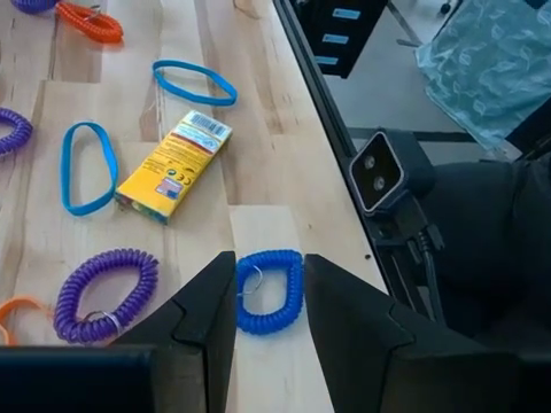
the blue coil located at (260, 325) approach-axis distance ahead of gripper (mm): 70
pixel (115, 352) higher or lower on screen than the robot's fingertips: lower
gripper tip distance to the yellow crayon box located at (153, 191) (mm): 137
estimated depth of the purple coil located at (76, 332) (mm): 174
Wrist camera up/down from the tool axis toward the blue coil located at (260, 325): down
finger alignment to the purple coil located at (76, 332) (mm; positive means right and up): (-85, -58)
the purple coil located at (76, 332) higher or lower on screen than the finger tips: lower
